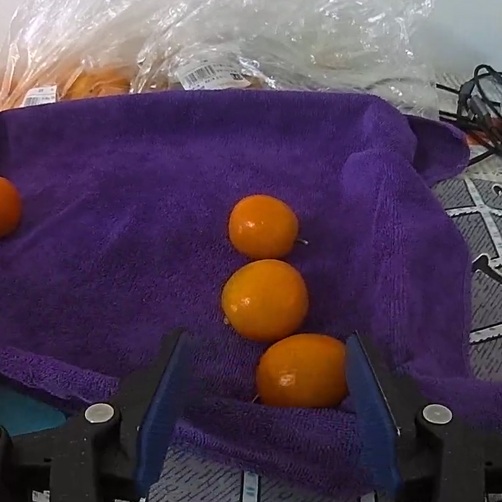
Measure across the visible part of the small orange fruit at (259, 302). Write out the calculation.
Real size ≈ 3.3 cm
Edge pixels: (227, 318), (304, 282)
Size in pixels = √((304 - 227)² + (318 - 282)²) = 85 px
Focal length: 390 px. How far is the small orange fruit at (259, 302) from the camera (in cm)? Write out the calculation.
Distance from the camera = focal length × real size / size in pixels = 390 × 3.3 / 85 = 15.1 cm
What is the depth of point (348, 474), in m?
0.11
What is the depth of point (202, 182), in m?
0.24
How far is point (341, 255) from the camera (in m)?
0.19
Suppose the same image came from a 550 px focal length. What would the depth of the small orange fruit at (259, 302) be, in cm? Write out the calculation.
Distance from the camera = focal length × real size / size in pixels = 550 × 3.3 / 85 = 21.4 cm
